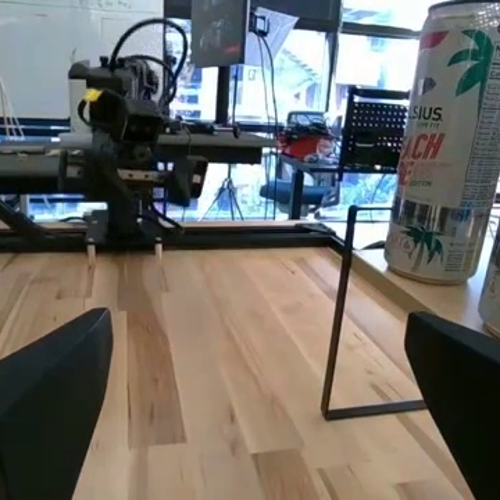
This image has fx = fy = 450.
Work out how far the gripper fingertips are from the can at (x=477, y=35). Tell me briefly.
approx 21.5 cm
